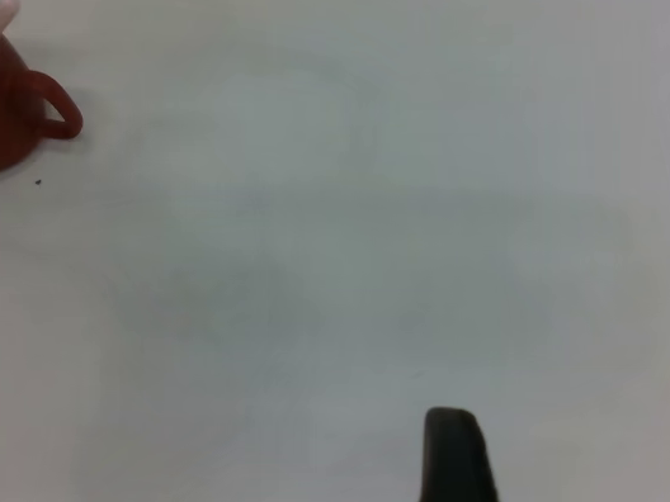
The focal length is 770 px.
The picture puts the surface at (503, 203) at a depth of 57.2 cm.
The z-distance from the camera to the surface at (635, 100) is 61.8 cm.
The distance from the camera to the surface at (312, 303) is 53.3 cm.
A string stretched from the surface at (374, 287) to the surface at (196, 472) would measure 17.1 cm.
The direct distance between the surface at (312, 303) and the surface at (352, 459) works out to 10.9 cm.
